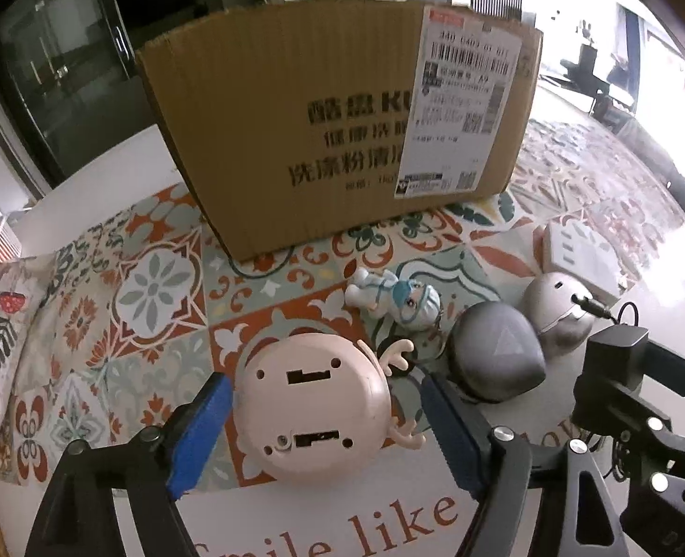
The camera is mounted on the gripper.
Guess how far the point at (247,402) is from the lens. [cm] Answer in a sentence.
Along the camera's viewing axis, the point at (247,402) is 10.1 centimeters out.
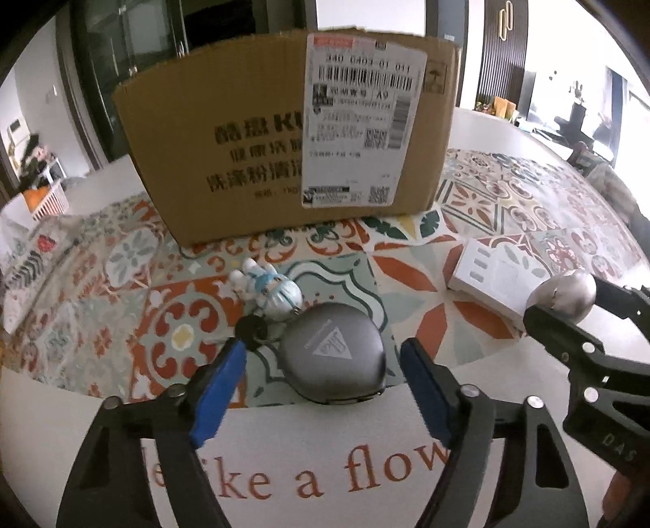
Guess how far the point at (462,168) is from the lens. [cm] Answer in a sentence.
Along the camera's viewing axis, the point at (462,168) is 27.7 centimeters out.
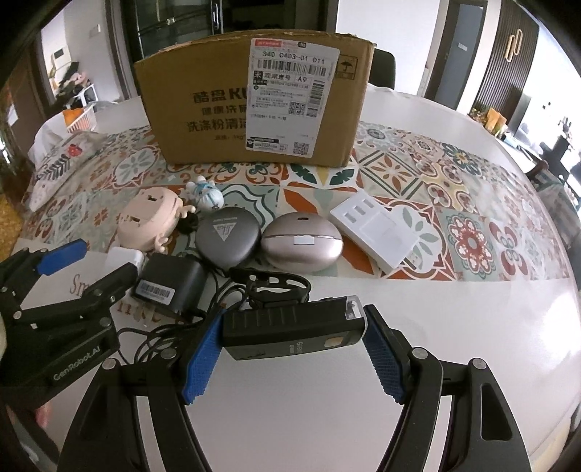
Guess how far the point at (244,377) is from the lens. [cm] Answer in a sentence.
Along the camera's viewing axis, the point at (244,377) is 13.8 centimeters out.
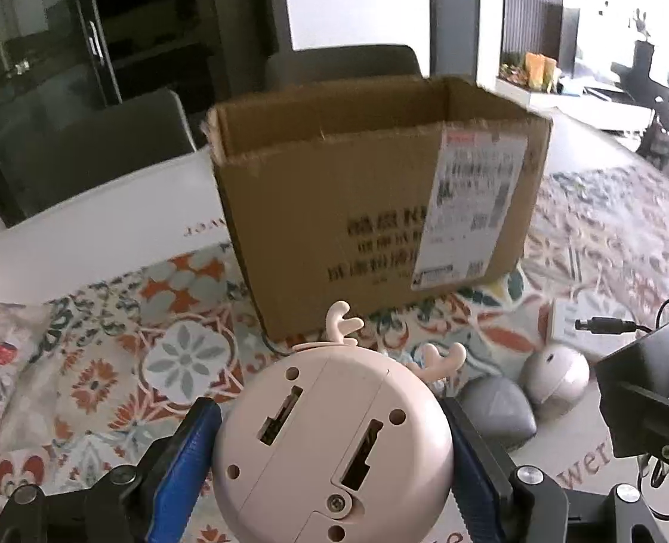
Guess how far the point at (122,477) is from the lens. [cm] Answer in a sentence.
Along the camera's viewing axis, the point at (122,477) is 6.6 centimeters out.
